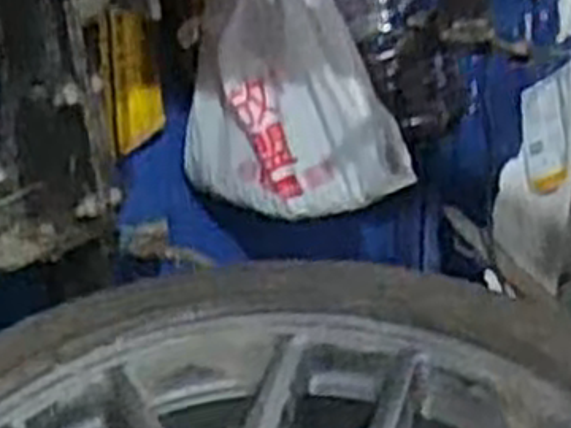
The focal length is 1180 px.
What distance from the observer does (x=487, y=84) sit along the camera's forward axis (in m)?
1.588

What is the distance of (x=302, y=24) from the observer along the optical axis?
48.52 inches

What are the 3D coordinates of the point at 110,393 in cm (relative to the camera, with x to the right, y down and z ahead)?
(-11.6, 11.9, 78.0)

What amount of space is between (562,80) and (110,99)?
0.778 meters

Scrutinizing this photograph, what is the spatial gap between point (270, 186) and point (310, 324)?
20.92 inches

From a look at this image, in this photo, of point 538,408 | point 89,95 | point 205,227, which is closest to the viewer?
point 538,408

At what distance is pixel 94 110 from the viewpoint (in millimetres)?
1022

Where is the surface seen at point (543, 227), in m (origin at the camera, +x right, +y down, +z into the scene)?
(0.420, 0.022, 1.940)

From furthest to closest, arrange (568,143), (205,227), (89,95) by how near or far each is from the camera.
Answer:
(568,143) → (205,227) → (89,95)

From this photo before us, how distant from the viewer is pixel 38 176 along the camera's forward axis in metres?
1.084

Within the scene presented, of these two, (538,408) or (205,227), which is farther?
(205,227)

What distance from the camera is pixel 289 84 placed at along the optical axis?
1267 mm

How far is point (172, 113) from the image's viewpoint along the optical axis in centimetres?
131.9

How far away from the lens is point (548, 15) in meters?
1.636

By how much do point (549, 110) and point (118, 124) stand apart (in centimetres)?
76.0

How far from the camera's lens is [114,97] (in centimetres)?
125.9

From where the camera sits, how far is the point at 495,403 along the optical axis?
0.761m

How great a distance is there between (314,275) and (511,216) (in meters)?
1.042

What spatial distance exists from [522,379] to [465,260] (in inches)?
37.12

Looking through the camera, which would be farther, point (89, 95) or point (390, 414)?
point (89, 95)

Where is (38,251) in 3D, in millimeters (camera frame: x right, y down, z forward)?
(-229, 35, 1096)

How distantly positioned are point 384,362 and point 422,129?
2.125ft
